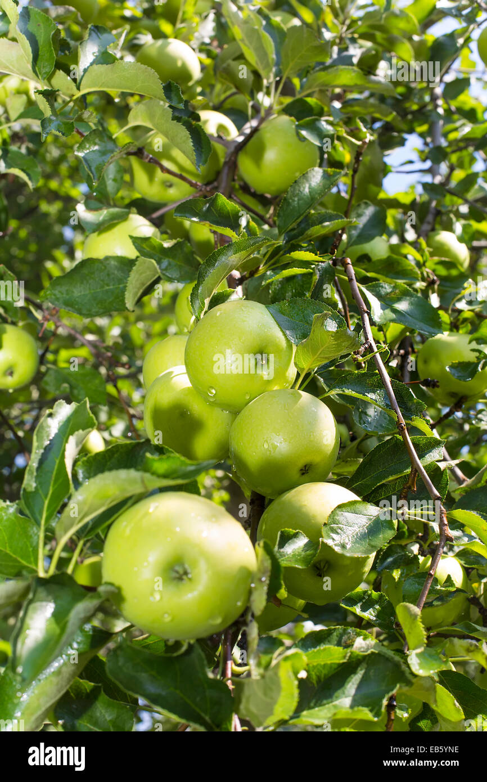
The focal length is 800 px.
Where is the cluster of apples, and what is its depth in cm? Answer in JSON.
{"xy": [252, 436], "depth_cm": 50.6}
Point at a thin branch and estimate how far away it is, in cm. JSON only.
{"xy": [402, 431], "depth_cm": 51.1}
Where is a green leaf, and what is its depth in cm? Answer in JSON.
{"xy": [106, 497], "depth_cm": 41.2}
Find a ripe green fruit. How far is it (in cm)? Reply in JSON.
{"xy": [179, 565], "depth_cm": 39.9}
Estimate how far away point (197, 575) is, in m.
0.399
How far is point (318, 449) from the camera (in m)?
0.508
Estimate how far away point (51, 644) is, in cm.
38.2
